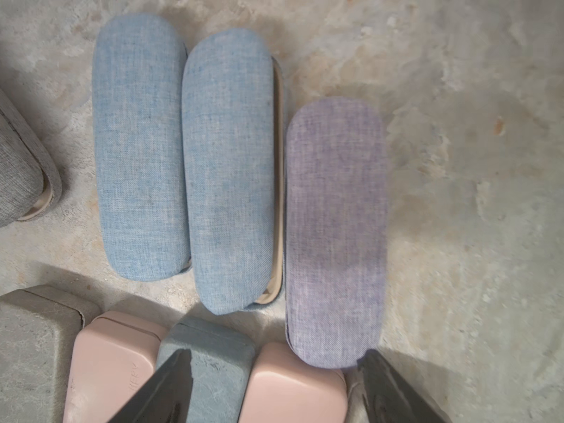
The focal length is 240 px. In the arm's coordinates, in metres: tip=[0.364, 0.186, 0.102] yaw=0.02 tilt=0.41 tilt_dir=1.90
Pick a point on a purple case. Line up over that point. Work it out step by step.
Purple case: pixel (335, 227)
Spot straight below the gripper: (287, 301)
Offset right in the picture: about 0.027 m
Offset up in the picture: about 0.044 m
Picture right, in the arm's axes = (cos(yaw), sin(yaw)) = (cos(0.02), sin(0.02)) = (1.000, 0.020)
Picture up, in the arm's axes = (-sin(yaw), cos(yaw)) = (-0.020, 1.000)
Move = offset right * picture right + offset up * picture up = 0.027 * (1.000, 0.020) + 0.044 * (-0.020, 1.000) = (0.026, 0.045) m
New position = tip + move = (0.364, 0.186) + (0.026, 0.045) = (0.390, 0.231) m
Distance to move = sqrt(0.026^2 + 0.045^2) = 0.052 m
Lined up before the move (within 0.02 m)? 0.052 >= 0.02, so no
